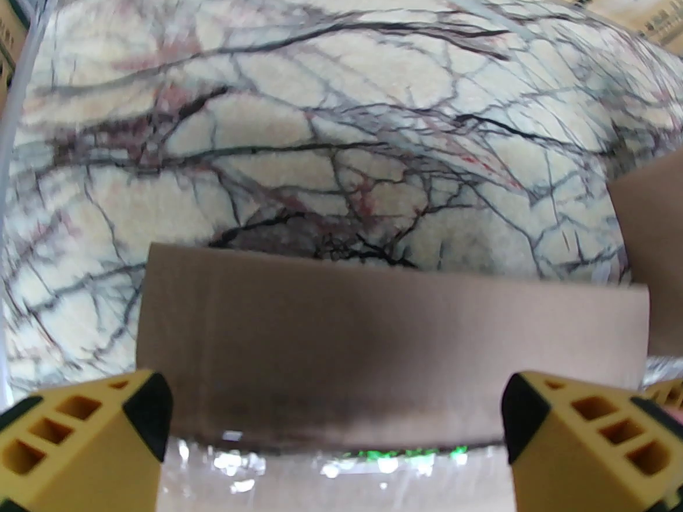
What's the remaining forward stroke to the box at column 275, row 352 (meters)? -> approx. 0.023 m
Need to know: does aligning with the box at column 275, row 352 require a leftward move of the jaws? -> yes
